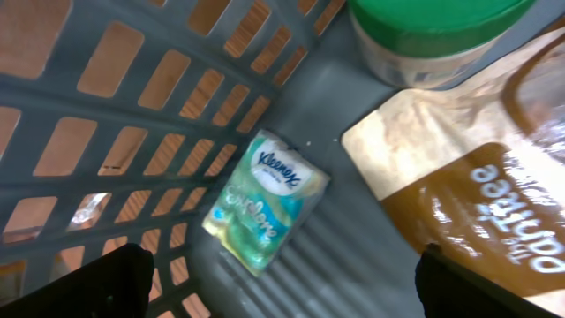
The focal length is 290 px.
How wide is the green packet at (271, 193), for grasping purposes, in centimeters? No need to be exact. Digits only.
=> 5
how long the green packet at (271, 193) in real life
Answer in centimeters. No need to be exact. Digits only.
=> 7
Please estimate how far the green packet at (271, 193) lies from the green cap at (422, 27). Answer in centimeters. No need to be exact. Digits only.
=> 11
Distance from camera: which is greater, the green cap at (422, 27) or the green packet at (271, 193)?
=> green packet
